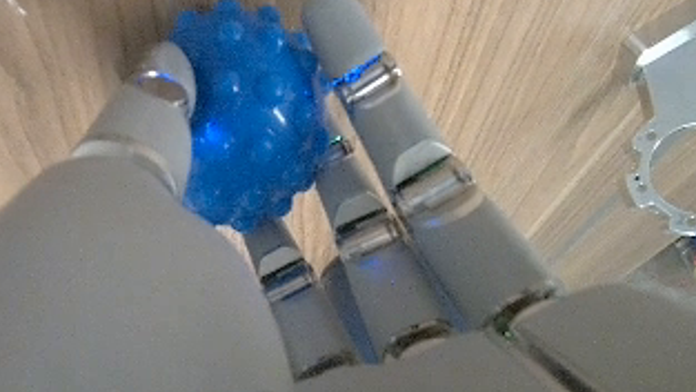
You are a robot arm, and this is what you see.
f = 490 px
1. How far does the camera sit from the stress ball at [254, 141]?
approx. 0.128 m
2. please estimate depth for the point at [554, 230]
approx. 0.520 m
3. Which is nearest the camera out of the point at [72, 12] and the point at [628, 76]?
the point at [72, 12]
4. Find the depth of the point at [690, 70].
approx. 0.302 m
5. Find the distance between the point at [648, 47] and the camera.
approx. 0.293 m
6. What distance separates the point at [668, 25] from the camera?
approx. 0.295 m
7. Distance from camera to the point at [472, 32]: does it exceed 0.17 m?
yep
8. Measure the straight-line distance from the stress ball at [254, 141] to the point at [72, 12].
approx. 0.064 m
